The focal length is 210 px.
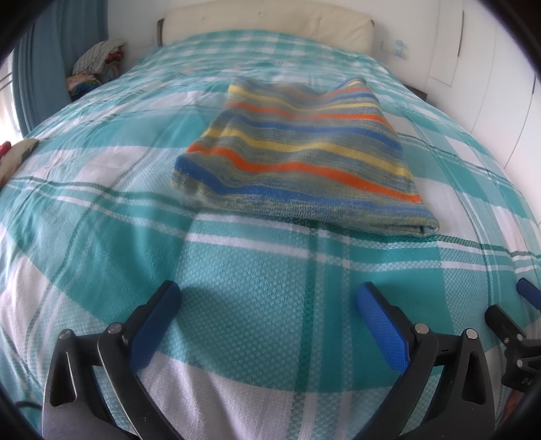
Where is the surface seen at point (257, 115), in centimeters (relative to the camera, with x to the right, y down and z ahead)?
(-0.9, -10.1, 17.6)

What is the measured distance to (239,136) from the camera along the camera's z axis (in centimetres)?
15.2

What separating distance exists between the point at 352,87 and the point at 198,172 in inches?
9.49

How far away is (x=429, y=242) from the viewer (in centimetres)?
11.7

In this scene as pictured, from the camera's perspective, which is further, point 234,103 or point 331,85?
point 331,85

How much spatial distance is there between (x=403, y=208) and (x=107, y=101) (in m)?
0.698

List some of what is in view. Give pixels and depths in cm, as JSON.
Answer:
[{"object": "bed", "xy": [236, 288], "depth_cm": 10.0}, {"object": "striped knit garment", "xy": [298, 158], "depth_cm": 14.6}]

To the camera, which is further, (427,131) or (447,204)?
(427,131)

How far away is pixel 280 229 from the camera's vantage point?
0.122m

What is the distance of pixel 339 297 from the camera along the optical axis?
0.101m

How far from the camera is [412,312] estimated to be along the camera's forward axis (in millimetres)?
88

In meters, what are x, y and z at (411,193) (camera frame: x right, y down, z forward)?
(0.121, -0.026, 0.145)

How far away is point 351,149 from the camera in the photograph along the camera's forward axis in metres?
0.151

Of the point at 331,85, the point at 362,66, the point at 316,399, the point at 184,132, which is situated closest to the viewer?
the point at 316,399

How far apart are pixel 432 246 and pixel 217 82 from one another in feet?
1.436

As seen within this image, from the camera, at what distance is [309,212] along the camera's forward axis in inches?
5.03

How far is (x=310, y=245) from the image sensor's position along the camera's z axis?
0.380 ft

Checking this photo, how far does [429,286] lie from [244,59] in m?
1.114
